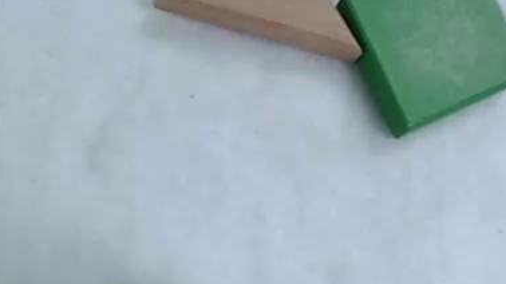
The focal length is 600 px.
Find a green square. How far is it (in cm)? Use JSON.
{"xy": [429, 24], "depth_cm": 14.0}
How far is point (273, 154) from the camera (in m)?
0.140
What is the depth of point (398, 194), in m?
0.144
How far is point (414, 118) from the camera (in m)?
0.137
